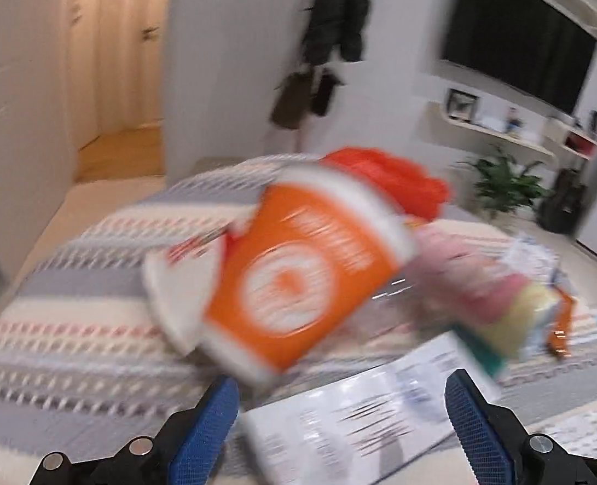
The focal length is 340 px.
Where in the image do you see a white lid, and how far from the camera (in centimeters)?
(174,295), 21.5 centimeters

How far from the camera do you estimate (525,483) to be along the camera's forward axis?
0.047 meters

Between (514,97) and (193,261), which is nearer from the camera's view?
(193,261)

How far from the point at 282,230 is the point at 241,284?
0.032 m

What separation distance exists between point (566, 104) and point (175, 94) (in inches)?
90.43

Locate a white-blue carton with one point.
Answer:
(359,427)

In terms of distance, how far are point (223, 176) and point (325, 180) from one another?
273mm

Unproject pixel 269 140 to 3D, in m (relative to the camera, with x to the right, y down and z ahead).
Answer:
(-0.161, -0.539, 1.722)

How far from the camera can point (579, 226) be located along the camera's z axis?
1.952 m

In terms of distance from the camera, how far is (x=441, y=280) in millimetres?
199

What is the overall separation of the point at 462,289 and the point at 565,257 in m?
2.352

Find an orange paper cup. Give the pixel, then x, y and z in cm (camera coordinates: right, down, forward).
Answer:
(300, 268), at (0.1, 1.2, 15.7)

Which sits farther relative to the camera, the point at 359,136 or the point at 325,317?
the point at 359,136

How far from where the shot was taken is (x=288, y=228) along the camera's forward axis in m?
0.162

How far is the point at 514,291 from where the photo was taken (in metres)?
0.163

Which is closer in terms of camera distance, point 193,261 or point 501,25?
point 193,261

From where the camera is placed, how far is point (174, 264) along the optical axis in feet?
0.751

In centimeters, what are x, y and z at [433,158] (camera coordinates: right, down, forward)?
(77.3, -51.5, 183.0)

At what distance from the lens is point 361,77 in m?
1.541

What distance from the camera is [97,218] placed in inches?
64.02
